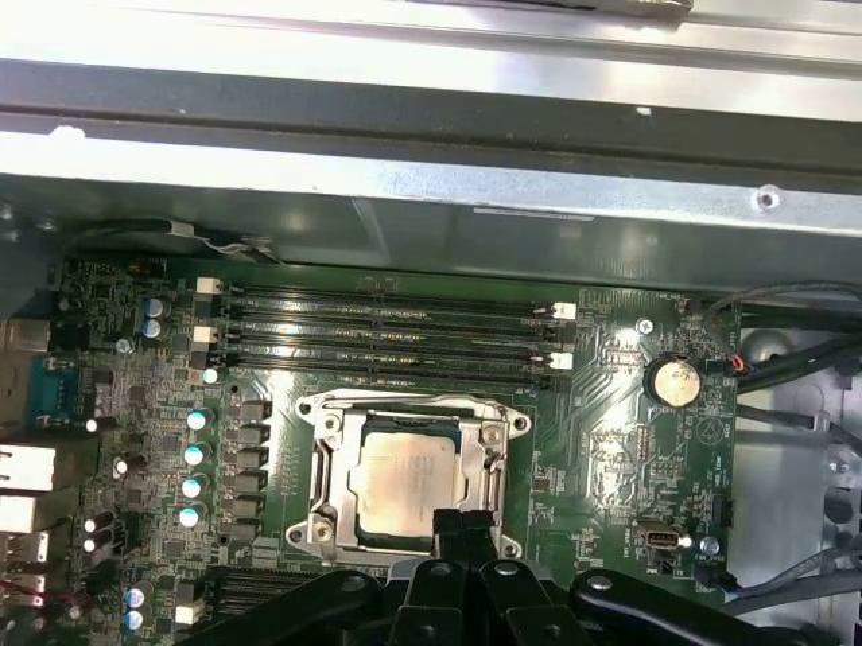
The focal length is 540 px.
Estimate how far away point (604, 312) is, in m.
0.24
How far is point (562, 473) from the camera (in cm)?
23.4
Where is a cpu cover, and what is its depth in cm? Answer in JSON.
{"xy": [323, 471], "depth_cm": 22.9}
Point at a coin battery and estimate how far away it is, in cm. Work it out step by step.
Location: (671, 381)
Endpoints: (644, 374), (701, 388)
Apparent size = √((701 − 644)² + (388 − 374)²) = 59 px
True size ≈ 2.4 cm
Distance = focal length × true size ÷ apparent size = 540 × 2.4 ÷ 59 = 22.0 cm
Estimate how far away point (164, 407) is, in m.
0.23
